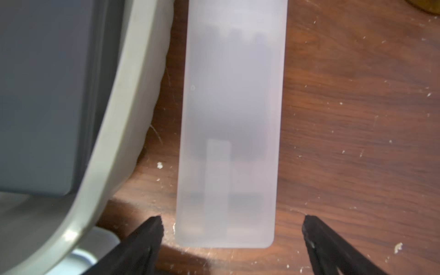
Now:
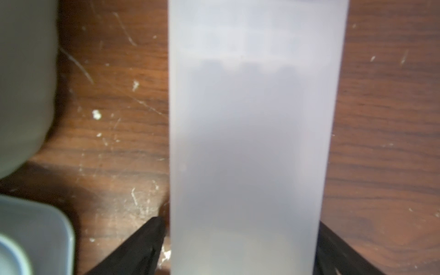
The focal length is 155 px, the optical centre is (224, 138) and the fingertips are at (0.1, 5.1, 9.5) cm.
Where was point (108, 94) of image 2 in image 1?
[171, 153]
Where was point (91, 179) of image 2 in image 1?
[143, 212]
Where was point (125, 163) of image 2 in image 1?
[170, 202]
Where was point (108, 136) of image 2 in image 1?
[164, 181]
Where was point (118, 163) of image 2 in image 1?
[166, 202]
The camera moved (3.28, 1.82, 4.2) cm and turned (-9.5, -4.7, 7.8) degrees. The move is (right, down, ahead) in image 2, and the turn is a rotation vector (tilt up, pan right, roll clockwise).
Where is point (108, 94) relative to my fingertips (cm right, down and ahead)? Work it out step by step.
Match in image 1: (171, 153)
Lens distortion: small
Corrected for the turn = (171, 153) rotated by (9.5, 4.7, -7.8) degrees = (186, 133)
Parallax in x = 186 − 108 = 78 px
Pixels from centre = 186 − 224 = -38 px
Depth = (focal length × move right − pixels from centre × move ahead) / parallax = (155 × 3.28 − (-38) × 4.2) / 78 = (508.4 − (-159.6)) / 78 = 668 / 78 = 8.6 cm
Right of the camera ≈ -6.5 cm
Down from the camera ≈ -2.3 cm
Offset = (right, down, depth) − fingertips = (-6.5, -2.3, 8.6) − (0.1, 5.1, 9.5) = (-6.6, -7.4, -0.9) cm
If I closed now, would that point be between the fingertips? no
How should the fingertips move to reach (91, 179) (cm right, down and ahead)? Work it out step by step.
Match in image 1: (143, 212)
Lens distortion: small
Corrected for the turn = (143, 212) rotated by (9.5, 4.7, -7.8) degrees = (171, 189)
Parallax in x = 171 − 91 = 80 px
Pixels from centre = 171 − 224 = -53 px
Depth = (focal length × move right − pixels from centre × move ahead) / parallax = (155 × 3.28 − (-53) × 4.2) / 80 = (508.4 − (-222.6)) / 80 = 731 / 80 = 9.1 cm
Right of the camera ≈ -8.0 cm
Down from the camera ≈ 2.3 cm
Offset = (right, down, depth) − fingertips = (-8.0, 2.3, 9.1) − (0.1, 5.1, 9.5) = (-8.1, -2.8, -0.4) cm
If I closed now, would that point be between the fingertips? no
